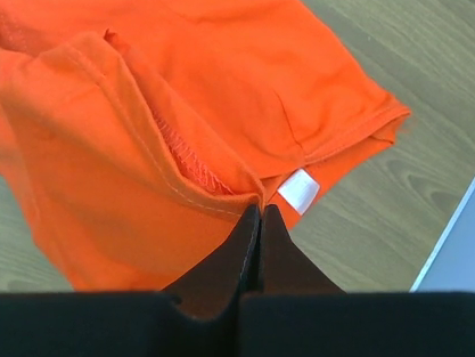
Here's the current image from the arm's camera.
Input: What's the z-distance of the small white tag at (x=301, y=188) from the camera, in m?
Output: 0.339 m
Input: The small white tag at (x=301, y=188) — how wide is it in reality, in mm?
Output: 26 mm
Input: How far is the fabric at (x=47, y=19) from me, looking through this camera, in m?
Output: 0.286 m
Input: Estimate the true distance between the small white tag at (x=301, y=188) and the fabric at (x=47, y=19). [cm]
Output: 20.6 cm
